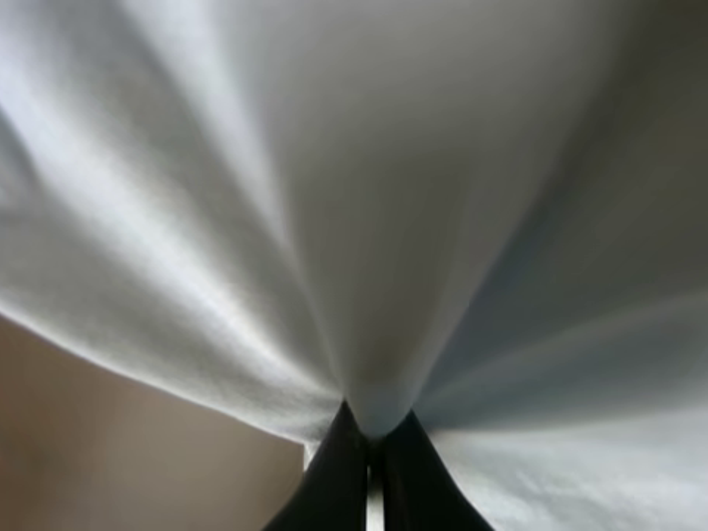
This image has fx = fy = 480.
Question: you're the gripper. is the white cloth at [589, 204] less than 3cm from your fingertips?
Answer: nope

